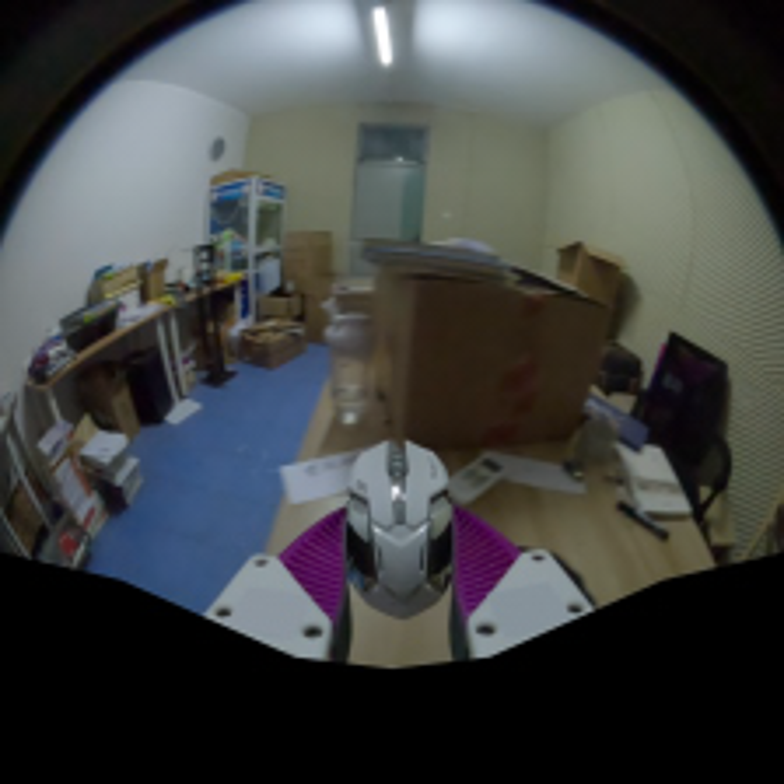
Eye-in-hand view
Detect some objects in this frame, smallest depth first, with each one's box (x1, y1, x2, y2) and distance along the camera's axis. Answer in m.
- large cardboard box: [374, 273, 609, 448]; 0.478 m
- white paper sheet: [280, 452, 360, 504]; 0.483 m
- white paper sheet: [486, 452, 584, 494]; 0.522 m
- clear plastic jar: [326, 315, 371, 424]; 0.548 m
- black computer tower: [126, 346, 175, 424]; 1.490 m
- large cardboard box: [556, 242, 623, 308]; 1.727 m
- large cardboard box: [242, 322, 304, 368]; 2.498 m
- white shelving unit: [206, 175, 287, 322]; 2.605 m
- large cardboard box: [284, 231, 332, 294]; 2.964 m
- large cardboard box: [256, 294, 304, 318]; 3.027 m

